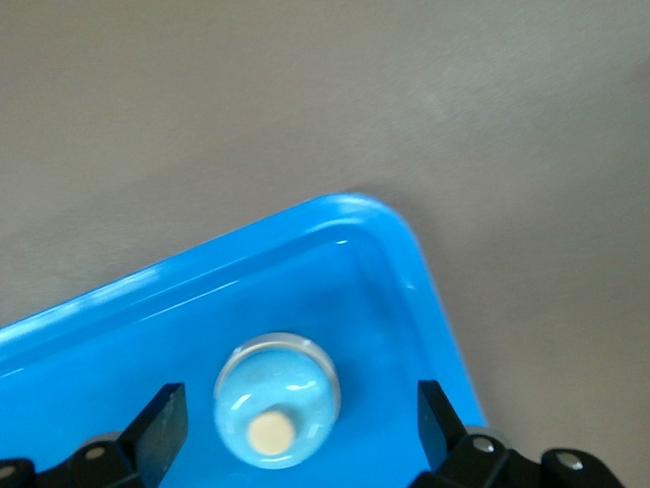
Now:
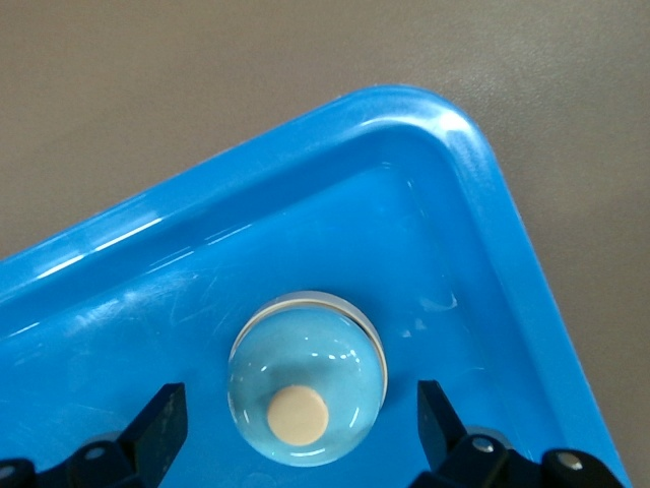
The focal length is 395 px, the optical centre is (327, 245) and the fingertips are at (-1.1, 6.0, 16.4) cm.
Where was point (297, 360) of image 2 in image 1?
[271, 391]
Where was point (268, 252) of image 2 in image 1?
[247, 302]
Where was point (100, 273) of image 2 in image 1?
[108, 322]
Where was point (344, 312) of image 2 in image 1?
[305, 350]
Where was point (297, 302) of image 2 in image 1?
[269, 344]
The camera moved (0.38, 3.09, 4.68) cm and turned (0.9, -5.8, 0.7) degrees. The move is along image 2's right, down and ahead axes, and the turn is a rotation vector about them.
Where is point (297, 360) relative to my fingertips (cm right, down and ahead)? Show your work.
In image 1: (271, 391)
Lens distortion: small
Without the rotation = (271, 391) rotated by (-0.9, 5.8, -0.7) degrees = (313, 397)
Disparity in y = 397 - 360 = 37 px
Pixels from centre = 397 - 245 = 152 px
Depth = (focal length * move down - pixels from centre * move ahead) / disparity = (395 * 3.09 - 152 * 4.68) / 37 = (1220.55 - 711.36) / 37 = 509.19 / 37 = 13.8 cm
Right of the camera = (x - centre x) * depth / focal length = (297 - 327) * 13.8 / 395 = -1.0 cm
Down from the camera = (y - centre y) * depth / focal length = (360 - 245) * 13.8 / 395 = 4.0 cm
Offset = (right, down, depth) - fingertips = (-1.0, 4.0, 13.8) - (-1.1, 6.0, 16.4) = (0.1, -2.0, -2.6) cm
Would the fingertips close on that exact spot? no
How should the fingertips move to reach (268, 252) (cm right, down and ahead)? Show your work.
In image 1: (247, 302)
Lens distortion: small
Without the rotation = (247, 302) rotated by (-0.9, 5.8, -0.7) degrees = (289, 308)
Disparity in y = 308 - 252 = 56 px
Pixels from centre = 308 - 245 = 63 px
Depth = (focal length * move down - pixels from centre * move ahead) / disparity = (395 * 3.09 - 63 * 4.68) / 56 = (1220.55 - 294.84) / 56 = 925.71 / 56 = 16.5 cm
Right of the camera = (x - centre x) * depth / focal length = (268 - 327) * 16.5 / 395 = -2.5 cm
Down from the camera = (y - centre y) * depth / focal length = (252 - 245) * 16.5 / 395 = 0.3 cm
Offset = (right, down, depth) - fingertips = (-2.5, 0.3, 16.5) - (-1.1, 6.0, 16.4) = (-1.4, -5.7, 0.1) cm
Would the fingertips close on that exact spot? no
